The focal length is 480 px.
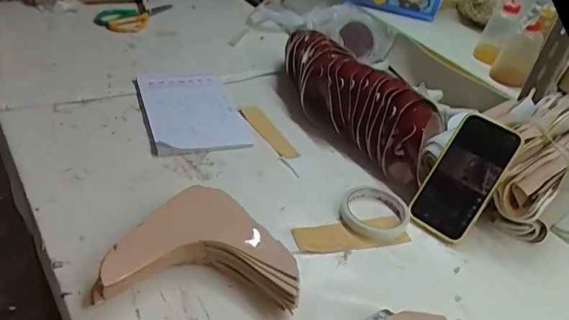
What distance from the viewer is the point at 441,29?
101.4 centimetres

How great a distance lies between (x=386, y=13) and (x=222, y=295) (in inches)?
29.03

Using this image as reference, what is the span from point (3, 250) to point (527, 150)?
143.1 cm

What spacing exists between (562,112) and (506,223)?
171 millimetres

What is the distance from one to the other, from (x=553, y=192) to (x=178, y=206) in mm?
478

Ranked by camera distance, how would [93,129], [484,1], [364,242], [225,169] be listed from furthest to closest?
[484,1] → [93,129] → [225,169] → [364,242]

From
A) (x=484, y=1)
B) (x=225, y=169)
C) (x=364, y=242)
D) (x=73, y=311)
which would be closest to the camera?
(x=73, y=311)

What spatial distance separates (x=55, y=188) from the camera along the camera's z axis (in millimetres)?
650

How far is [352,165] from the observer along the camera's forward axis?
0.728 m

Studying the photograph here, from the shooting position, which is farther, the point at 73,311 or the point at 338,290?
the point at 338,290

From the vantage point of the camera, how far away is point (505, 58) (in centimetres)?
82.9

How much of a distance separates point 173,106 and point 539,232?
0.606 meters

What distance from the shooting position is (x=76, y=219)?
65.7 centimetres

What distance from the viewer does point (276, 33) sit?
40.40 inches

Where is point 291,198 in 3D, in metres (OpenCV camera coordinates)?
(0.010, 0.056, 0.699)

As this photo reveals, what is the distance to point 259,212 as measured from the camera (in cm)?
68.0

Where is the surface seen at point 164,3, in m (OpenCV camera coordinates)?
(-0.255, -0.332, 1.023)

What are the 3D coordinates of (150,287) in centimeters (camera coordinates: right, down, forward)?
(-14.5, 13.8, 51.9)

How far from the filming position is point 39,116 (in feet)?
2.466

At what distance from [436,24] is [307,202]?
56.7 cm

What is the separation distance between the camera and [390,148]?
0.702m

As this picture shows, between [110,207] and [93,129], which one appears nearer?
[110,207]
